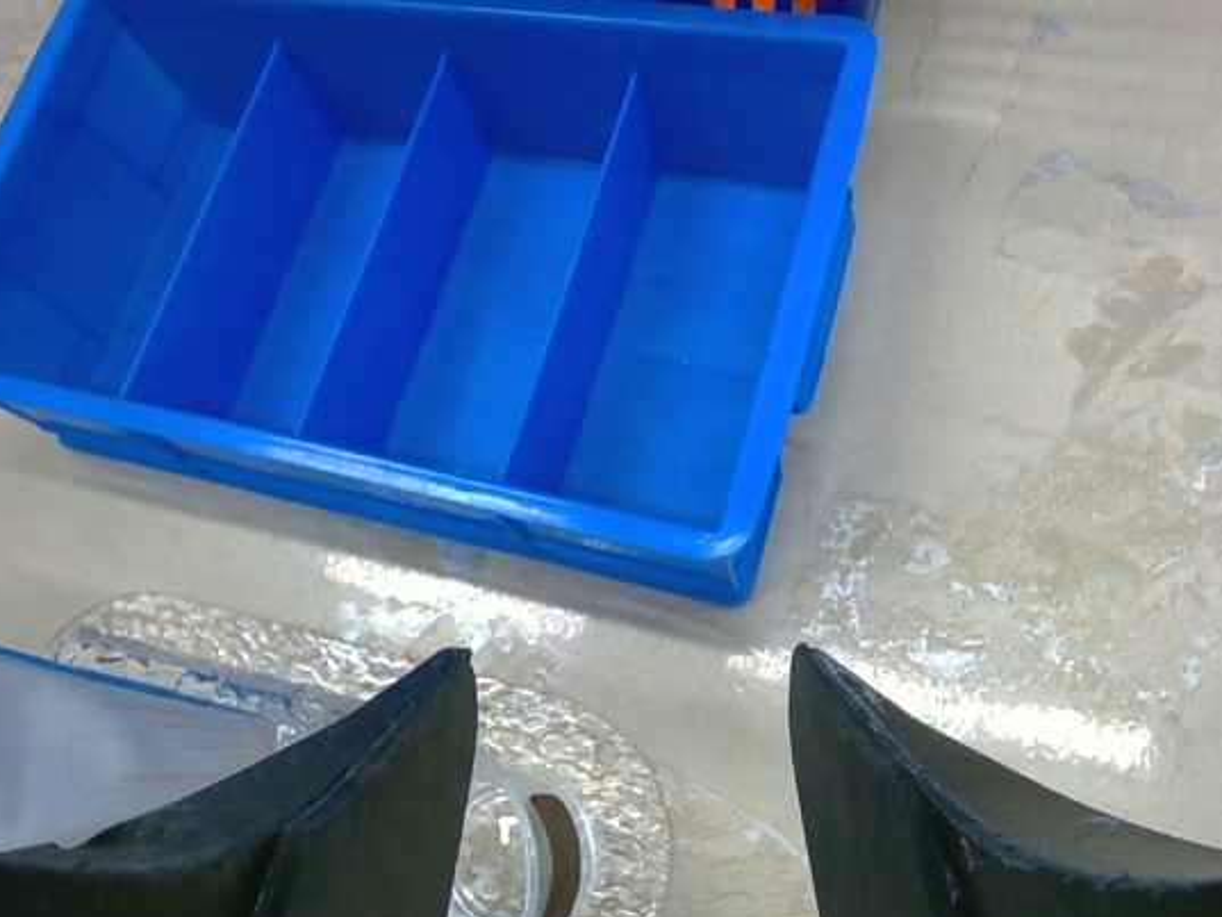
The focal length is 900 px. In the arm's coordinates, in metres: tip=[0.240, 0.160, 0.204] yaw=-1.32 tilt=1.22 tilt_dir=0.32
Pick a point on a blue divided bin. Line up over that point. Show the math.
Blue divided bin: pixel (438, 274)
Spot straight below the gripper: (739, 777)
Offset right in the picture ≈ -0.121 m
Offset up in the picture ≈ 0.216 m
Picture right, in the arm's axes = (cos(yaw), sin(yaw)) = (cos(-1.32), sin(-1.32)) = (0.248, -0.969)
Picture up, in the arm's axes = (-sin(yaw), cos(yaw)) = (0.969, 0.248)
Move = offset right * picture right + offset up * picture up = -0.121 * (0.248, -0.969) + 0.216 * (0.969, 0.248) = (0.179, 0.171) m
New position = tip + move = (0.240, 0.160) + (0.179, 0.171) = (0.419, 0.331) m
Distance to move = sqrt(0.179^2 + 0.171^2) = 0.248 m
Lined up to begin with (within 0.02 m)? 0.248 >= 0.02, so no
